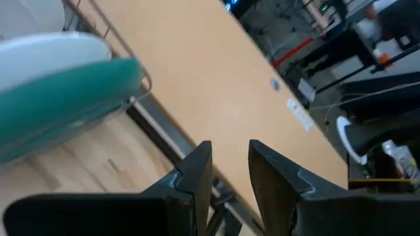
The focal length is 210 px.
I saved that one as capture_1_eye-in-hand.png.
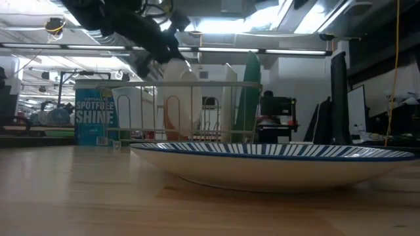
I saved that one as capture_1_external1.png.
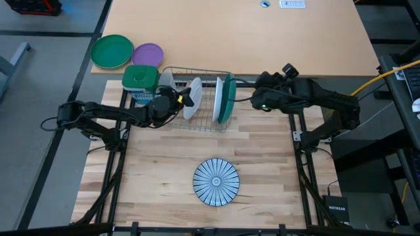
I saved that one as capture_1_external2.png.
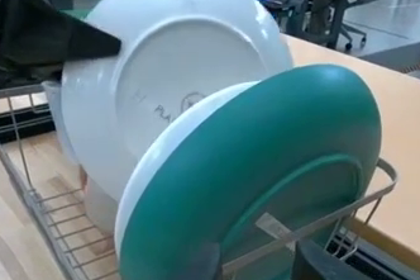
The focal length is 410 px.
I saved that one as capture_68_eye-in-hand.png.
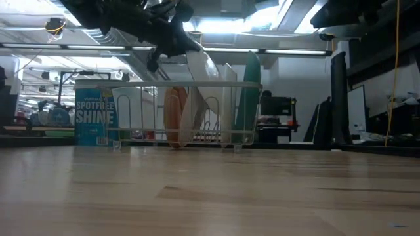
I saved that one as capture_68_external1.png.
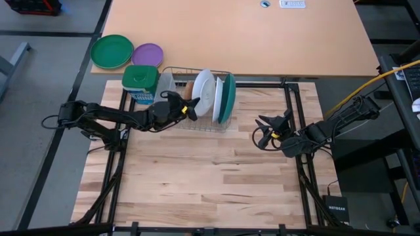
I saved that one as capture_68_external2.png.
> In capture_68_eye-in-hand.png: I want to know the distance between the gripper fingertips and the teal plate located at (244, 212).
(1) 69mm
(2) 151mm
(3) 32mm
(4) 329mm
2
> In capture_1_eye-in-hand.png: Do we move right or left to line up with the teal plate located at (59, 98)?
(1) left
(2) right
1
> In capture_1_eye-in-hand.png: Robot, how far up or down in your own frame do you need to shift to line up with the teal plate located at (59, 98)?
Up 7mm.
